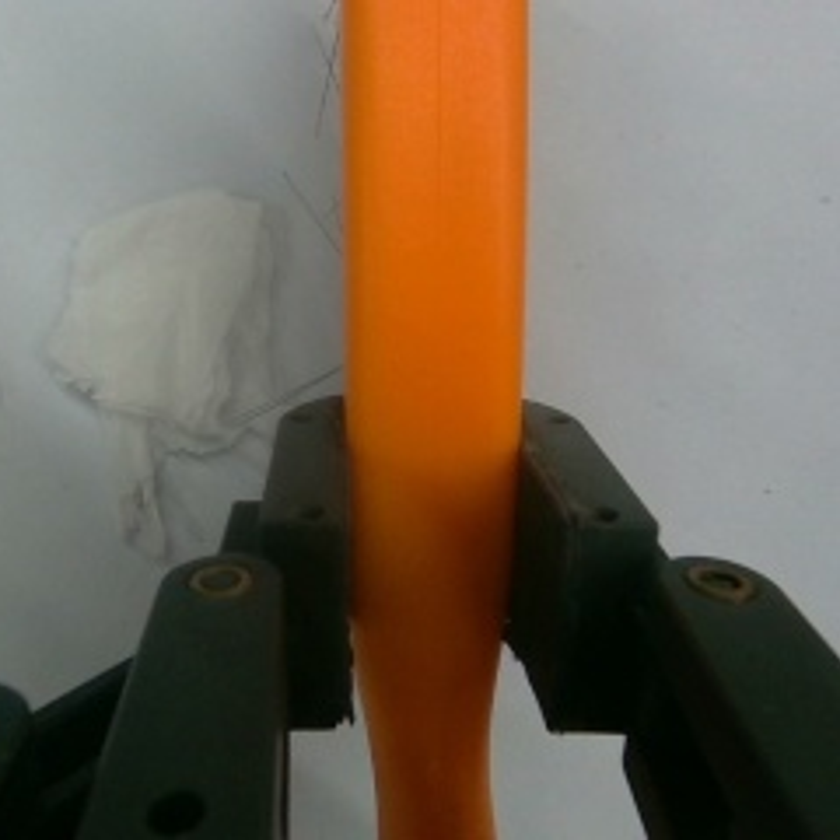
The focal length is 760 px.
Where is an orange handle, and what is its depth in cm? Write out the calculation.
Location: (435, 351)
Endpoints: (348, 419), (519, 419)
Apparent size = 519 - 348 = 171 px
Physical size ≈ 2.0 cm
Depth = focal length * physical size / apparent size = 760 * 2.0 / 171 = 8.9 cm
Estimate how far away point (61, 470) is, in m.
0.16
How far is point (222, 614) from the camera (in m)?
0.07
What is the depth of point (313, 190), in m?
0.17
